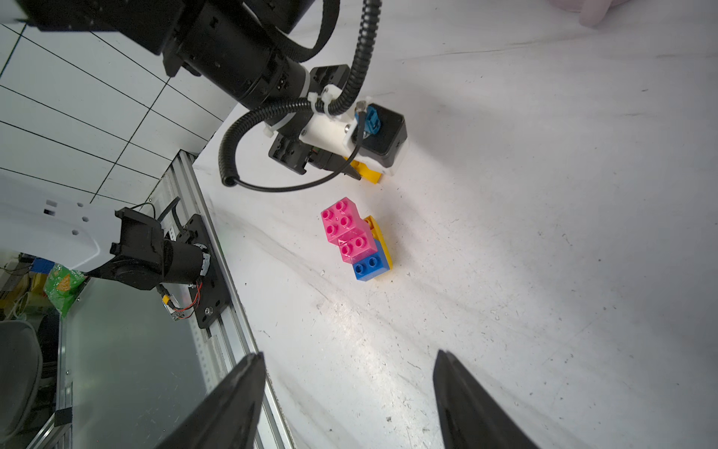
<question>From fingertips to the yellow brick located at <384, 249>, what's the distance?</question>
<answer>about 19.0 cm</answer>
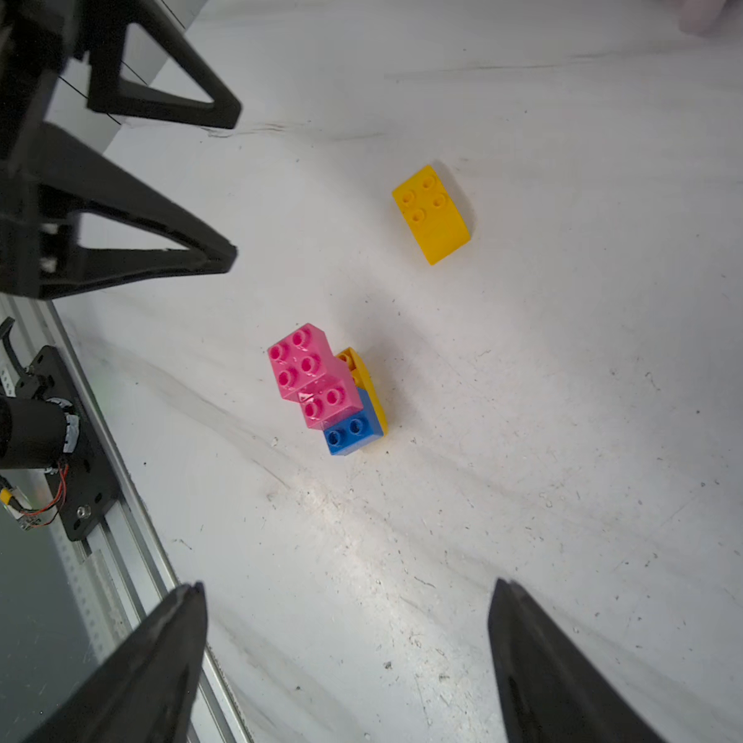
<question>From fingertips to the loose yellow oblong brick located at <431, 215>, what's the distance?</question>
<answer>about 24.8 cm</answer>
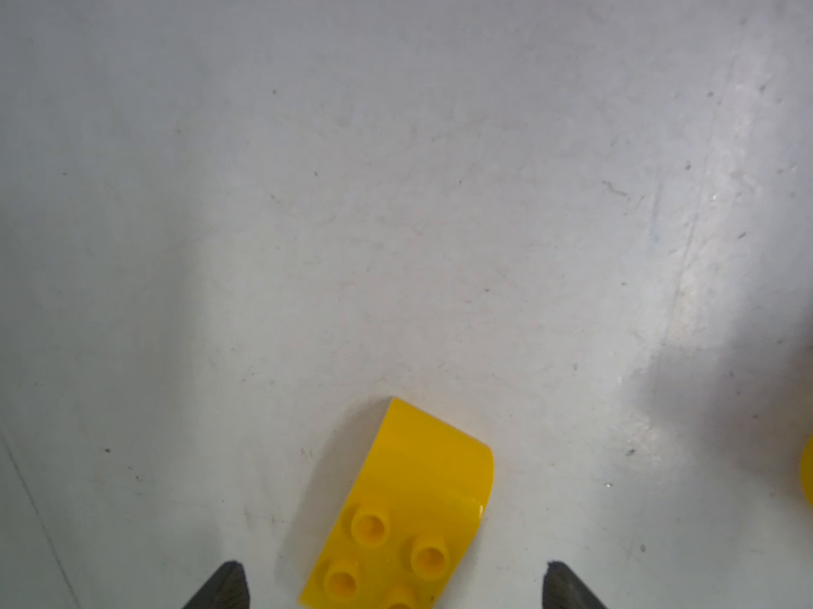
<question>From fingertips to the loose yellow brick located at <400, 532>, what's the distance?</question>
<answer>about 1.1 cm</answer>
